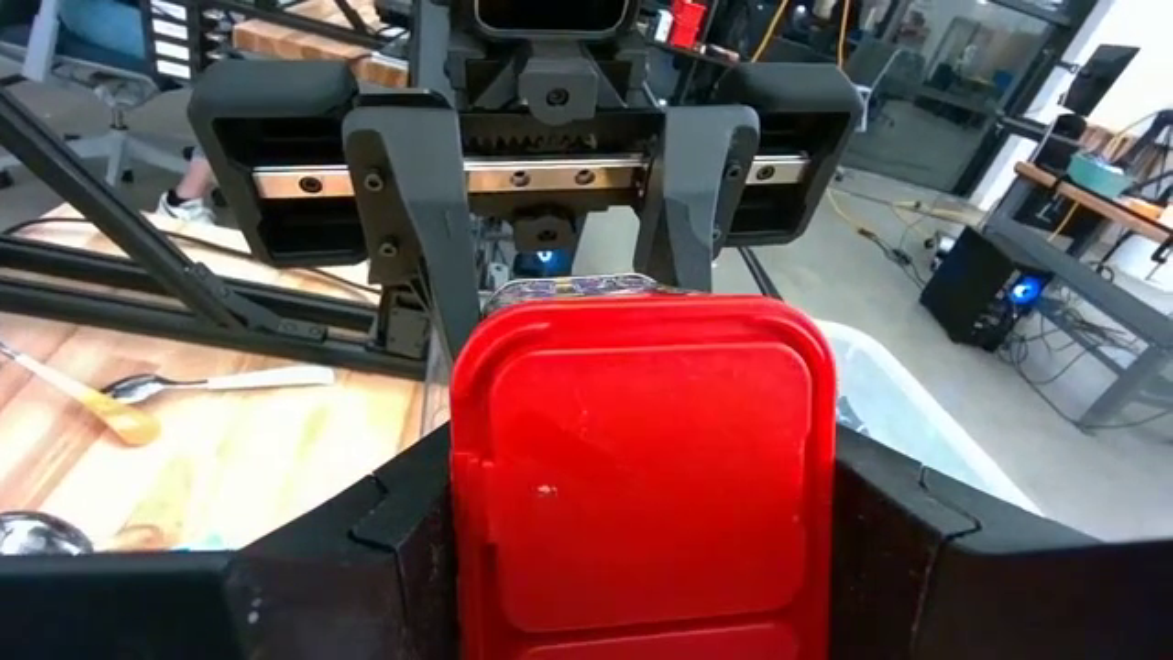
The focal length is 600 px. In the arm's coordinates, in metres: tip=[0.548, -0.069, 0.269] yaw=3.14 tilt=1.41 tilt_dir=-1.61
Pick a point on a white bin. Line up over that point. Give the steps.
White bin: pixel (889, 409)
Spot straight below the gripper: below the picture
Offset right in the picture ≈ 0.258 m
Offset up in the picture ≈ 0.264 m
Picture right, in the arm's axes = (cos(yaw), sin(yaw)) = (cos(3.14), sin(3.14)) = (-1.000, 0.002)
Picture up, in the arm's axes = (-sin(yaw), cos(yaw)) = (-0.002, -1.000)
Move = offset right · picture right + offset up · picture up = 0.258 · (-1.000, 0.002) + 0.264 · (-0.002, -1.000) = (-0.259, -0.263) m
Target = tip + move = (0.548, -0.069) + (-0.259, -0.263) = (0.289, -0.332) m
Length of the move = √((-0.259)² + (-0.263)²) = 0.369 m
Lined up before moving (within 0.02 m)? 0.369 ≥ 0.02, so no
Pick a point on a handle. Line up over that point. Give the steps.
Handle: pixel (286, 376)
Spot straight below the gripper: below the picture
Offset right in the picture ≈ -0.190 m
Offset up in the picture ≈ 0.298 m
Picture right, in the arm's axes = (cos(yaw), sin(yaw)) = (cos(3.14), sin(3.14)) = (-1.000, 0.002)
Picture up, in the arm's axes = (-sin(yaw), cos(yaw)) = (-0.002, -1.000)
Move = offset right · picture right + offset up · picture up = -0.190 · (-1.000, 0.002) + 0.298 · (-0.002, -1.000) = (0.189, -0.298) m
Target = tip + move = (0.548, -0.069) + (0.189, -0.298) = (0.737, -0.367) m
Length of the move = √(0.189² + (-0.298)²) = 0.353 m
Lined up before moving (within 0.02 m)? 0.353 ≥ 0.02, so no
